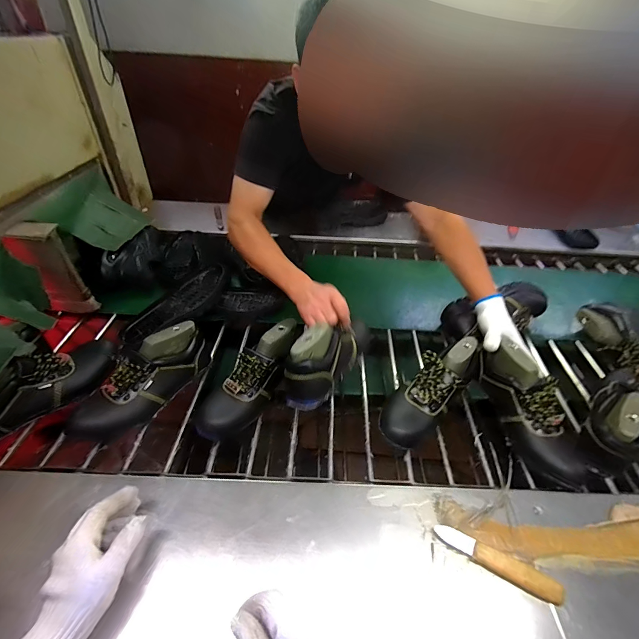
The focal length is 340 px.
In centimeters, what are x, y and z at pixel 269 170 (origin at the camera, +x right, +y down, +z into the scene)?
(-12.0, -35.6, 80.4)

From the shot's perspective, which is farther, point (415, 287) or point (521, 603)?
point (415, 287)

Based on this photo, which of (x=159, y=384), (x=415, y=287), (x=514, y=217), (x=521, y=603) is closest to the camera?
(x=521, y=603)

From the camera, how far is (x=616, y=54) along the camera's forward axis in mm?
977

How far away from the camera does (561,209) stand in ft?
4.19

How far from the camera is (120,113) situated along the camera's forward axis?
42.69 inches

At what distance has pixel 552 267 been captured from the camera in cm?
116.2

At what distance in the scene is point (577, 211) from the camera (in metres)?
1.24

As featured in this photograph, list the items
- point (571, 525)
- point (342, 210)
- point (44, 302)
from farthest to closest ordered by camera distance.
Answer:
point (342, 210)
point (44, 302)
point (571, 525)

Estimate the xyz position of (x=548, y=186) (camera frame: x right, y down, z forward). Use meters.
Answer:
(0.863, -0.500, 1.270)

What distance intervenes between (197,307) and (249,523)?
50.3cm

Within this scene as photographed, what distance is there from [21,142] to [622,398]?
131.3 centimetres

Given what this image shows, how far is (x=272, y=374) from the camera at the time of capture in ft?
2.12

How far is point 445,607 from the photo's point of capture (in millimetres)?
431

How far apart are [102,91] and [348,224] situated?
2.728 ft

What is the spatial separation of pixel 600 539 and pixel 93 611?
2.202 ft

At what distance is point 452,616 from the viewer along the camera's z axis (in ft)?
1.39

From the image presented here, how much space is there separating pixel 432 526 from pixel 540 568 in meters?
0.15

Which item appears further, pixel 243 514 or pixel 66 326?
pixel 66 326

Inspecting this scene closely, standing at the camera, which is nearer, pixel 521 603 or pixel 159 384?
pixel 521 603

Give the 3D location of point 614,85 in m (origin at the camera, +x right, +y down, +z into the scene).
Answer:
(0.891, -0.707, 1.017)

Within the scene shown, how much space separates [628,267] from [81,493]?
164.6 cm

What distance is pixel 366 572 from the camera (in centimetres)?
45.7
